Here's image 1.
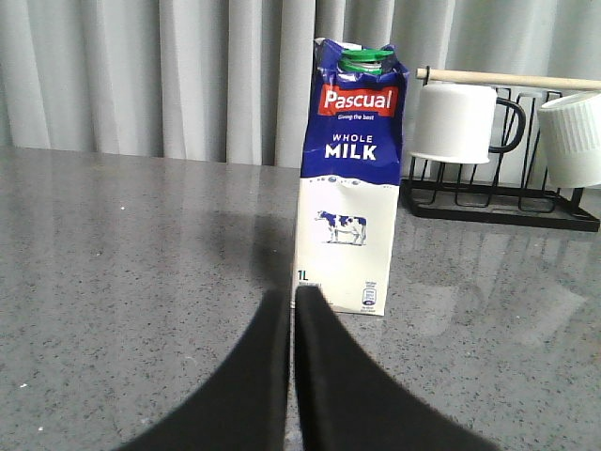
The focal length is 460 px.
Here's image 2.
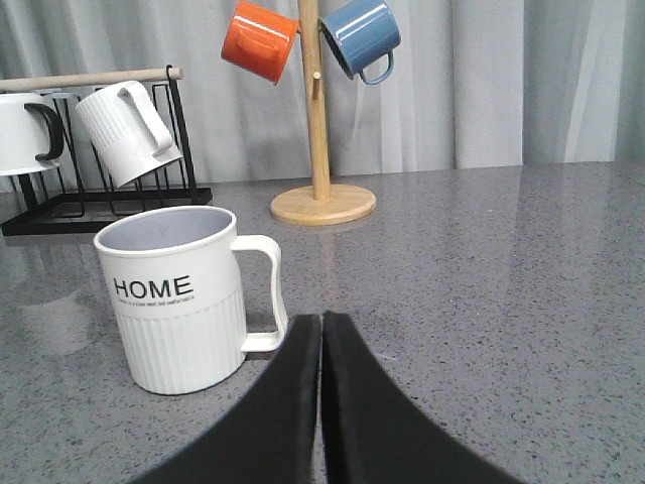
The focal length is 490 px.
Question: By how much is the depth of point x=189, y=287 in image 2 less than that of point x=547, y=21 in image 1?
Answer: 16.9 inches

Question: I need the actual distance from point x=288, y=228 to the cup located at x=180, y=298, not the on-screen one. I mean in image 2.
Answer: 11.5 inches

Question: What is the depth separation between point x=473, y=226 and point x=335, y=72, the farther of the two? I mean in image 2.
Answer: 7.5 inches

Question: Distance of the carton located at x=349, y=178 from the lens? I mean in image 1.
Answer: 12.9 inches

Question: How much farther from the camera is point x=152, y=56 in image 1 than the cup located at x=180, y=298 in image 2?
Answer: 18.4 inches

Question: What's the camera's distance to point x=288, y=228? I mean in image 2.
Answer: 22.3 inches

